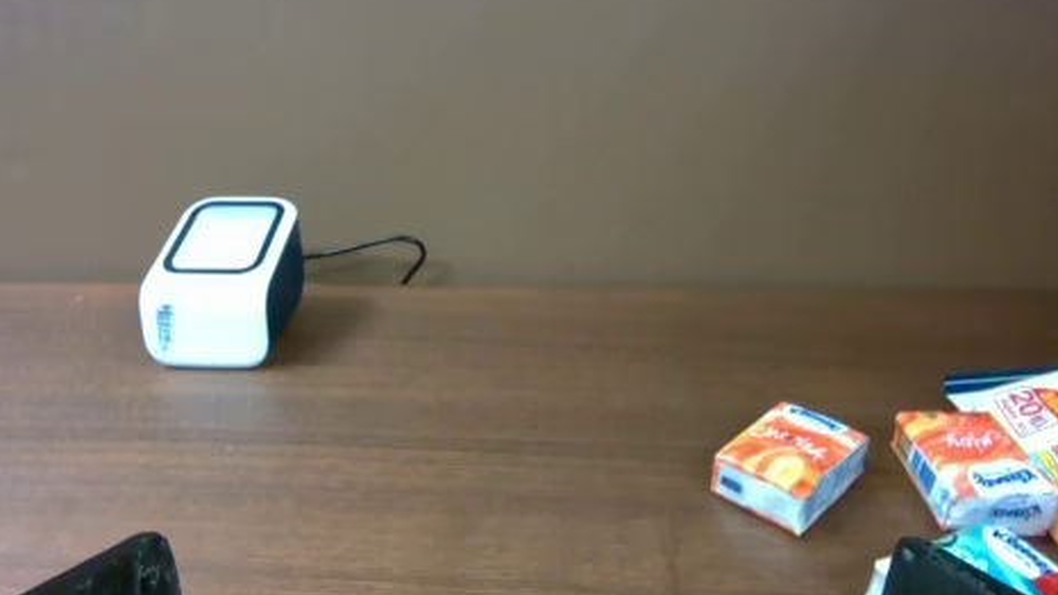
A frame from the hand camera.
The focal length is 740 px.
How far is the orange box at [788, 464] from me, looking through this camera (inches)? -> Approx. 14.5 in
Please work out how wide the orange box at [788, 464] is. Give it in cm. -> Approx. 5.8 cm
